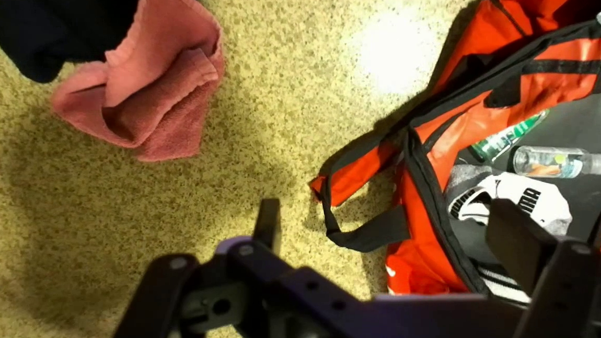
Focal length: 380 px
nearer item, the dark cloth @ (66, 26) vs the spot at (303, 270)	spot at (303, 270)
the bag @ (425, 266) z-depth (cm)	38
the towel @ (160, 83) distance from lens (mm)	387
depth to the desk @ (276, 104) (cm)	44
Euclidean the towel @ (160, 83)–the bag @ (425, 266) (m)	0.32
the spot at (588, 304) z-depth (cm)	8
